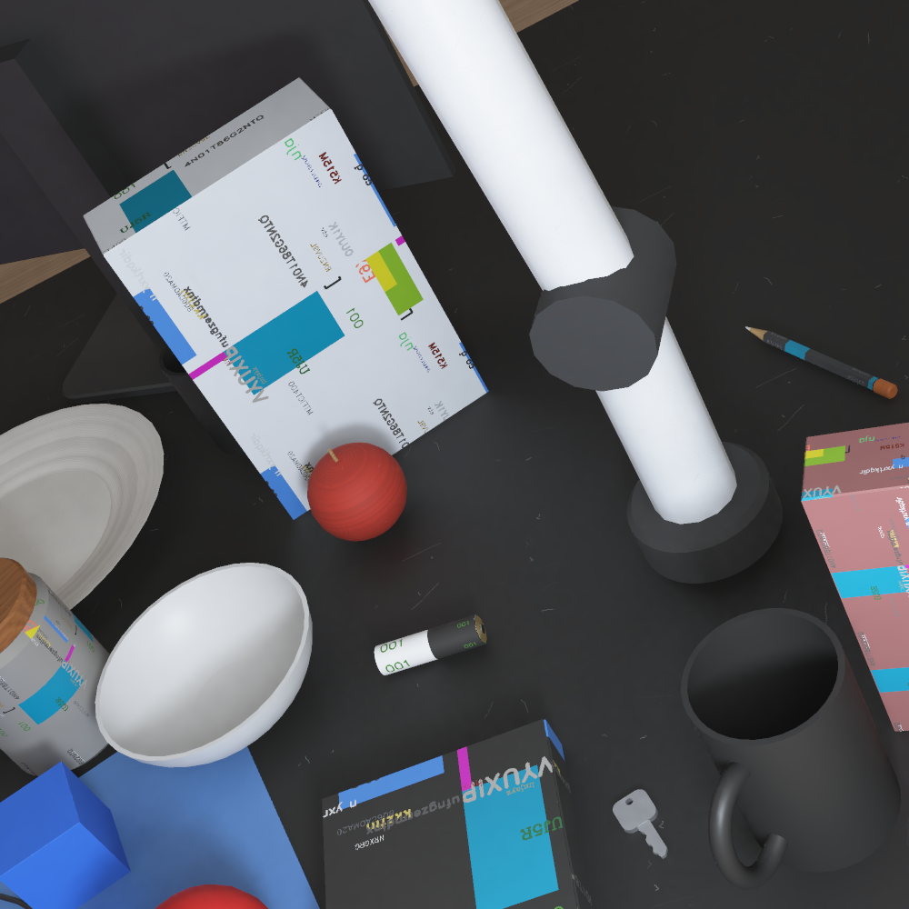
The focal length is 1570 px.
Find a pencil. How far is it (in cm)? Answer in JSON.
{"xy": [827, 363], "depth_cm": 94.9}
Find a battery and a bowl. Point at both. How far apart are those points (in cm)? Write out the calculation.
Battery: pixel (430, 644), depth ~ 91.2 cm
Bowl: pixel (206, 667), depth ~ 99.5 cm
Difference across the image ~ 14.5 cm
Depth difference = 99.5 - 91.2 = 8.3 cm
Distance = sqrt(difference across the image**2 + depth difference**2) = sqrt(14.5**2 + 8.3**2) = 16.7 cm
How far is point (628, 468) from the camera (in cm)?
97.0
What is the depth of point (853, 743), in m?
0.681
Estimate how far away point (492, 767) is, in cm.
81.6
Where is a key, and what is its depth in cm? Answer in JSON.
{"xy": [640, 819], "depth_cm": 78.4}
